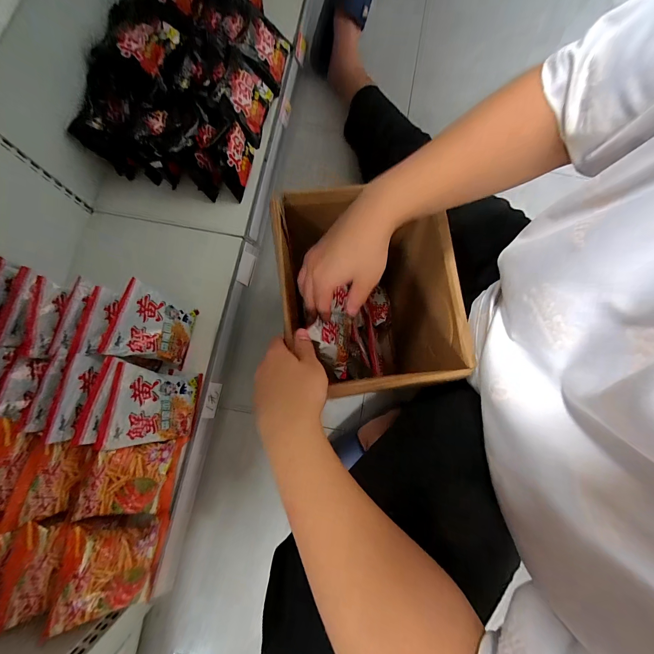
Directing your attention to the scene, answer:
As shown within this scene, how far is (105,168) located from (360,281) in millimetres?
657

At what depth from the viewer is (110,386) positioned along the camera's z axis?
0.497m

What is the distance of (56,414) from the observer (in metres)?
0.466

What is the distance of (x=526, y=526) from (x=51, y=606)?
61.7cm

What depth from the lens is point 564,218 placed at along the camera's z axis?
0.283 metres

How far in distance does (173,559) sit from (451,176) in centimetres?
74.7

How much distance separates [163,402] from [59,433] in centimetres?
14.1

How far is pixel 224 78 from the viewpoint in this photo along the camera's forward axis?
2.046 ft

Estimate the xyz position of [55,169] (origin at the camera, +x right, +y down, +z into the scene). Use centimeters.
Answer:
(-52.9, -30.7, 59.4)

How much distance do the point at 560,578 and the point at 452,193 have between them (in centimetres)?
35.3

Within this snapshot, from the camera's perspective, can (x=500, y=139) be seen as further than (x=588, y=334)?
Yes

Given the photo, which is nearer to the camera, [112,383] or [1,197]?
[112,383]

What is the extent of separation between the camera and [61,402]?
47.2 cm

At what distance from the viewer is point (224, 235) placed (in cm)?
66.6

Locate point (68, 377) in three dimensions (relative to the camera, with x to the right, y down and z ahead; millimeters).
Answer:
(-409, 79, 481)

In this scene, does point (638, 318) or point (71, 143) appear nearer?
point (638, 318)

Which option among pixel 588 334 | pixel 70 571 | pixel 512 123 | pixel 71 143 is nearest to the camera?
pixel 588 334

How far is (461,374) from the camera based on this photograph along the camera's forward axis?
1.207ft

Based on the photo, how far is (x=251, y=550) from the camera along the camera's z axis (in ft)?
1.984

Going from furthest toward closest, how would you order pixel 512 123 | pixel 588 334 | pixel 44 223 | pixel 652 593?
pixel 44 223, pixel 512 123, pixel 588 334, pixel 652 593

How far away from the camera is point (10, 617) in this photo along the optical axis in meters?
0.420

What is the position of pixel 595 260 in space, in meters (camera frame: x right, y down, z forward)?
(0.208, -0.051, 0.236)

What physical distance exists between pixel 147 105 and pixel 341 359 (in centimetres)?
61.9
